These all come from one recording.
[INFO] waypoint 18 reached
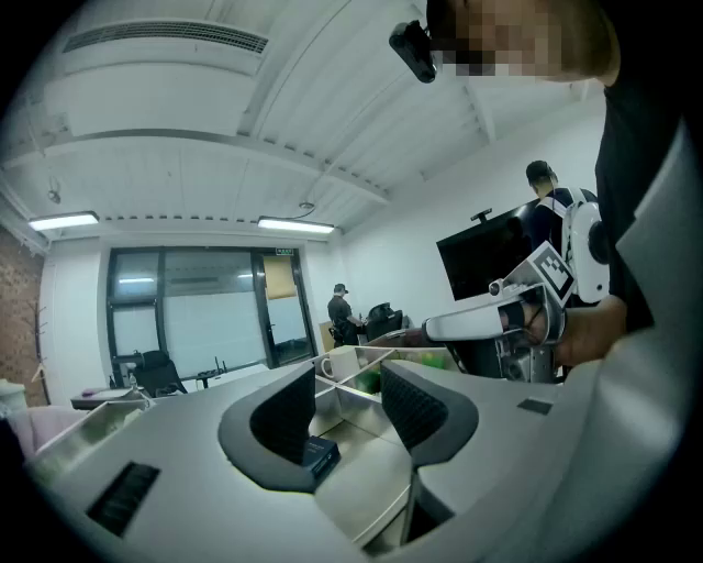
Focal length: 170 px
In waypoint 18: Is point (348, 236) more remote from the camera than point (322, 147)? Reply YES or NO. YES.
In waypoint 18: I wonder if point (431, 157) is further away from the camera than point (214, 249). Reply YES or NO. NO.
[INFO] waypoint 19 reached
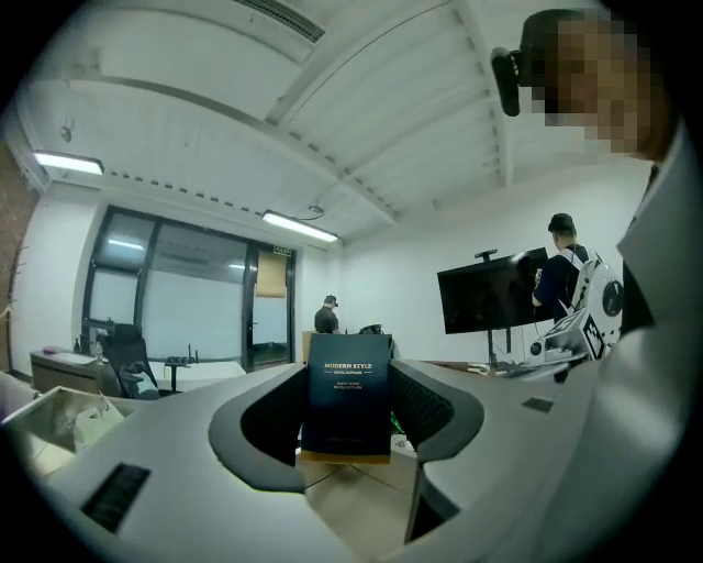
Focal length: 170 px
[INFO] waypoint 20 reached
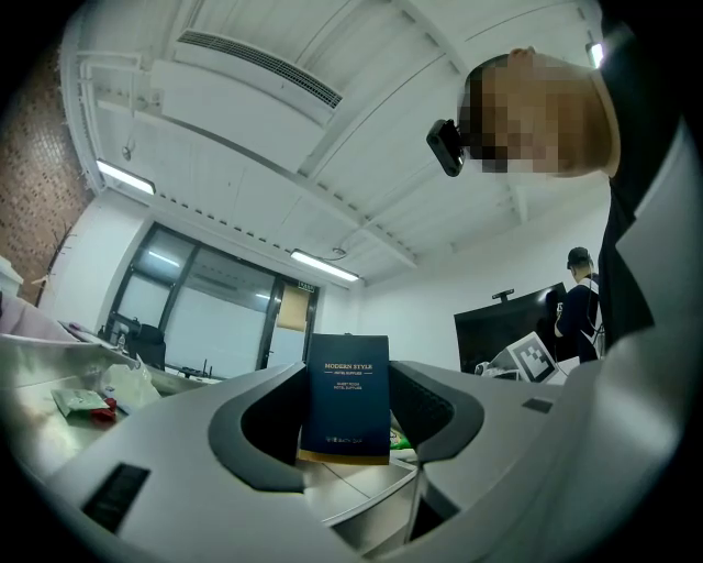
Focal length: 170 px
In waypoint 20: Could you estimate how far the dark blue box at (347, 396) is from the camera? 0.10 m.
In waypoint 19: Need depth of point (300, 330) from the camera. 2.98 m.
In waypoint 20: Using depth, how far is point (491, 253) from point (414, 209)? 1.44 m.
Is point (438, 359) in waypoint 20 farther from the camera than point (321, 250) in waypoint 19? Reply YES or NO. NO.
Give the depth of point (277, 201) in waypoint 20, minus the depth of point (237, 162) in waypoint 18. 0.59 m.
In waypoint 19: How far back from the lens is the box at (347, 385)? 0.10 m.
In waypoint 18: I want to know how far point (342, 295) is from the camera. 2.90 m.
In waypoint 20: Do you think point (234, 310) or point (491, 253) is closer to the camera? Point (491, 253).
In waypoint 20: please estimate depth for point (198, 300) 2.11 m.
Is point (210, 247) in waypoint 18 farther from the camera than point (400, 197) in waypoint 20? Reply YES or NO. YES.
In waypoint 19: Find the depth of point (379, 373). 0.10 m.
